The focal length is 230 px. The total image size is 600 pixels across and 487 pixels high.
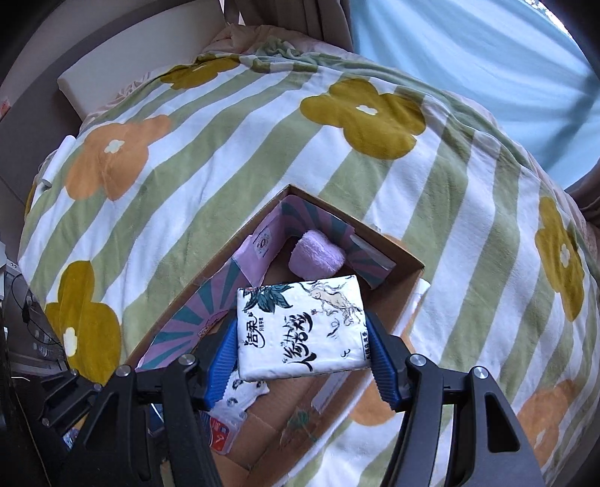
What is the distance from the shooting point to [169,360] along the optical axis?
20.2 cm

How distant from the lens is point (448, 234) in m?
0.296

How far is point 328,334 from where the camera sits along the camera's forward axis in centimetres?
10.0

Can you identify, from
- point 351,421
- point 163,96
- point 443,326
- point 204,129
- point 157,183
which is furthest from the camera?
point 163,96

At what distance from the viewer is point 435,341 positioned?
0.838 feet

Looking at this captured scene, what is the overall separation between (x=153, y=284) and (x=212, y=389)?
27.6 cm

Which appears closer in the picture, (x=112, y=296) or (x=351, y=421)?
(x=351, y=421)

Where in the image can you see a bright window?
(469, 49)

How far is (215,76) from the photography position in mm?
460

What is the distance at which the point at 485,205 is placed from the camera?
28.0 cm

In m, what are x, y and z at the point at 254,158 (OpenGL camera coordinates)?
(-0.075, 0.158, -0.344)

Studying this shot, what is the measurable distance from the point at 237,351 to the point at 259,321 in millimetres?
20

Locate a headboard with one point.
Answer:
(124,64)

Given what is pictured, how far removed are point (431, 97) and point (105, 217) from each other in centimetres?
70.3

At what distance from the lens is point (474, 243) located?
0.281 meters

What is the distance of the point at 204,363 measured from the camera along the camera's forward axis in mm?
74

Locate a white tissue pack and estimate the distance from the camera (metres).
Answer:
[302, 332], 0.101 metres

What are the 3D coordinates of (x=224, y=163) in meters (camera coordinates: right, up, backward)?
(-0.126, 0.151, -0.342)

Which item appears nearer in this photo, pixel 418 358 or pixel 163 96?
pixel 418 358

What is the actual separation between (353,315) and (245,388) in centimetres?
17.0
